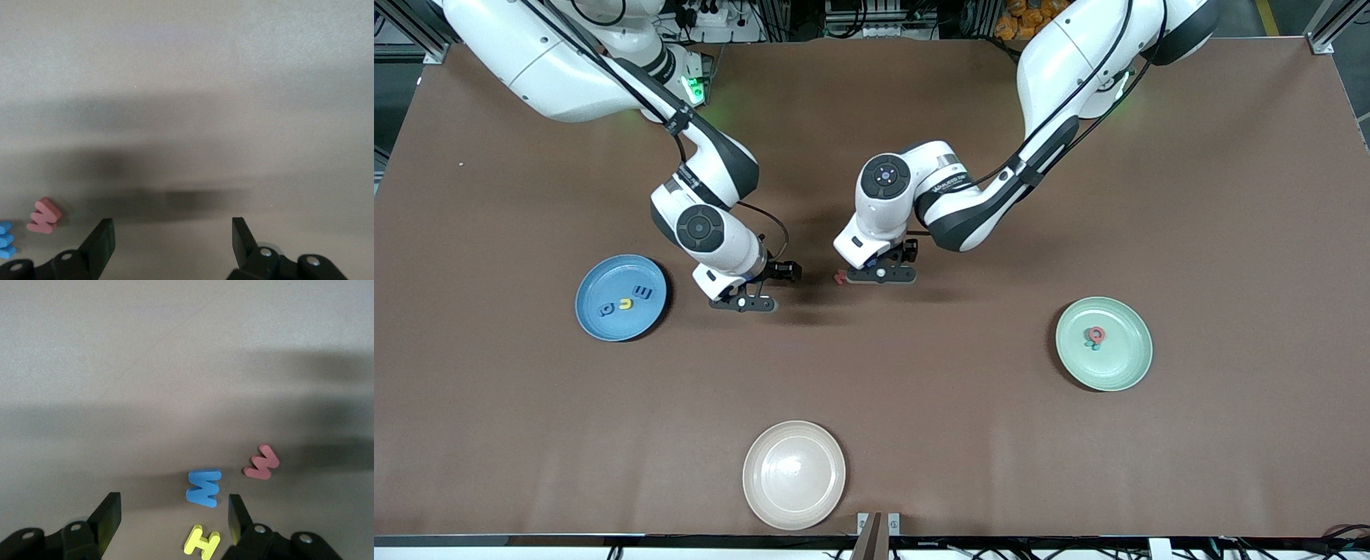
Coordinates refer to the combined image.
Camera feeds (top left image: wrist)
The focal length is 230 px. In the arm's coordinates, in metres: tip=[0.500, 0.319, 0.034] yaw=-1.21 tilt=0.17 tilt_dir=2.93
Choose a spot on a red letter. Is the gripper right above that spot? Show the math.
Red letter: at (44, 215)
Spot straight below the gripper: (179, 195)
Offset right in the image ≈ -0.128 m
Offset up in the image ≈ -0.021 m
Image right, in the arm's axes = (cos(yaw), sin(yaw)) = (cos(-1.21), sin(-1.21)) = (0.353, -0.936)
Image up, in the arm's axes = (-sin(yaw), cos(yaw)) = (0.936, 0.353)
Move = offset right × image right + offset up × image up = -0.128 × (0.353, -0.936) + (-0.021) × (0.936, 0.353) = (-0.065, 0.112) m
Goal = tip + move = (0.500, 0.319) + (-0.065, 0.112) = (0.435, 0.431) m
Distance to move = √((-0.065)² + 0.112²) = 0.129 m
Lined up (within 0.02 m)? 0.129 ≥ 0.02, so no
